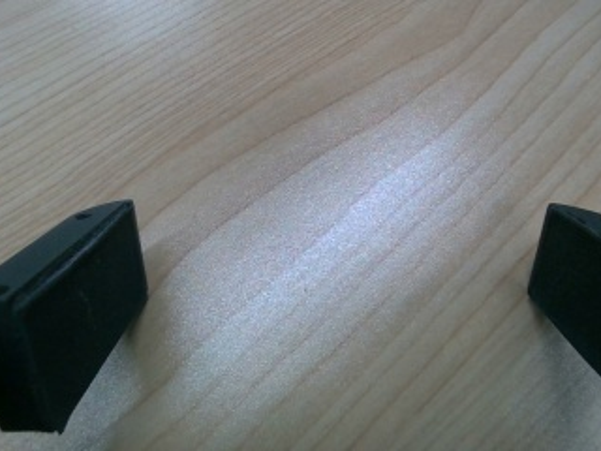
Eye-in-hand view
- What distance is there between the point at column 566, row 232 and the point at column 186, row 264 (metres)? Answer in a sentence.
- distance from the point at column 566, row 232 to the point at column 186, row 264 is roughly 0.089 metres
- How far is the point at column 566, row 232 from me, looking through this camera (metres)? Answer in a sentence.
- The point at column 566, row 232 appears at a camera distance of 0.080 metres.
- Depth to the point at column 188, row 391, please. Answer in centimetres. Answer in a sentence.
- Relative to the camera, the point at column 188, row 391 sits at a depth of 9.8 centimetres.
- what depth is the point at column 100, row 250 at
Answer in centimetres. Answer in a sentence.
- In this image, the depth of the point at column 100, row 250 is roughly 7.5 centimetres.
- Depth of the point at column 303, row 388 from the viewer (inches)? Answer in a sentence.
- From where the picture was taken, the point at column 303, row 388 is about 3.7 inches away.
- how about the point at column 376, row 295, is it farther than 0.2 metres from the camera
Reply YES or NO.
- NO
